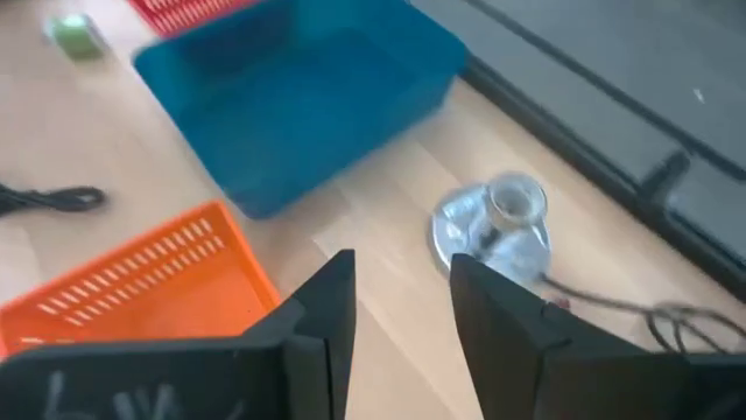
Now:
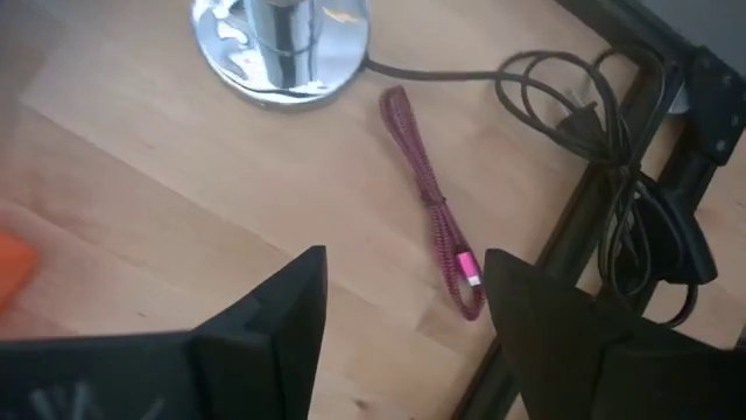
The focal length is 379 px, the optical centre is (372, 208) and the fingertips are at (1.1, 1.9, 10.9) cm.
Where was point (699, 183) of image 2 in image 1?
out of view
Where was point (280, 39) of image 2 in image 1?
[488, 245]
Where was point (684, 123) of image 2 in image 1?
out of view
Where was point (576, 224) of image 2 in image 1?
out of view
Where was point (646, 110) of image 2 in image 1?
out of view
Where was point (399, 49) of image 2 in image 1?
[568, 274]
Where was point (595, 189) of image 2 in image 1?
out of view
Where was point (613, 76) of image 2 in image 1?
out of view
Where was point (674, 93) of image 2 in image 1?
out of view
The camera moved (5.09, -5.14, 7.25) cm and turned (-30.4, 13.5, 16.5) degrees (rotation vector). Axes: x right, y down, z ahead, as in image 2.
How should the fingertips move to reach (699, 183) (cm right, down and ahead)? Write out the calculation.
Match in image 1: out of view, so can't triangulate
Estimated depth ≈ 24.9 cm
Right of the camera ≈ 21.8 cm
Down from the camera ≈ -1.6 cm
From the fingertips = (right, down, depth) - fingertips = (21.8, -1.6, 24.9) - (1.1, 1.9, 10.9) = (20.7, -3.5, 14.0) cm
Would closing now pinch that exact spot? no
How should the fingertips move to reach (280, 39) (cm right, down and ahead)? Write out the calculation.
Match in image 1: (488, 245)
Lens distortion: small
Without the rotation = (488, 245) rotated by (30.4, -13.5, -16.5) degrees = (377, 12)
Disparity in x = 377 - 280 = 97 px
Pixels from centre = 377 - 372 = 5 px
Depth = (focal length · move right - pixels from centre · move ahead) / disparity = (379 · 5.09 - 5 · 7.25) / 97 = (1929.11 - 36.25) / 97 = 1892.86 / 97 = 19.5 cm
Right of the camera = (x - centre x) · depth / focal length = (280 - 372) · 19.5 / 379 = -4.7 cm
Down from the camera = (y - centre y) · depth / focal length = (39 - 208) · 19.5 / 379 = -8.7 cm
From the fingertips = (right, down, depth) - fingertips = (-4.7, -8.7, 19.5) - (1.1, 1.9, 10.9) = (-5.8, -10.6, 8.6) cm
Would closing now pinch that exact spot? no
